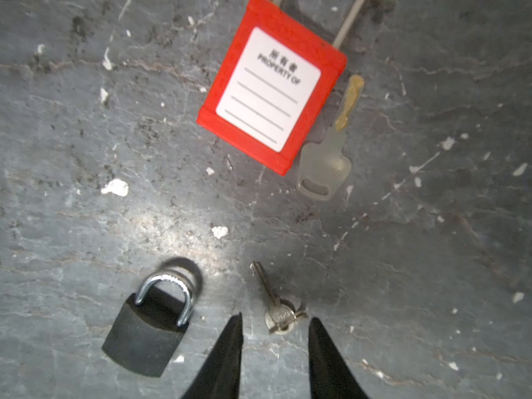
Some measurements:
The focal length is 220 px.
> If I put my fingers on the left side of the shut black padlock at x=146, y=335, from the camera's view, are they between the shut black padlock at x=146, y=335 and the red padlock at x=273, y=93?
No
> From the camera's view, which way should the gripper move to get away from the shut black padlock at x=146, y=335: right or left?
Right
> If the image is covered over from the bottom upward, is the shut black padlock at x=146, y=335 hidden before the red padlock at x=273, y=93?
Yes
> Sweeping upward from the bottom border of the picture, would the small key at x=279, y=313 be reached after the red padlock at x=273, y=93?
No
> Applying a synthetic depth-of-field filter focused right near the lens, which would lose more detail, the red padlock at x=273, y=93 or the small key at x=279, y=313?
The small key
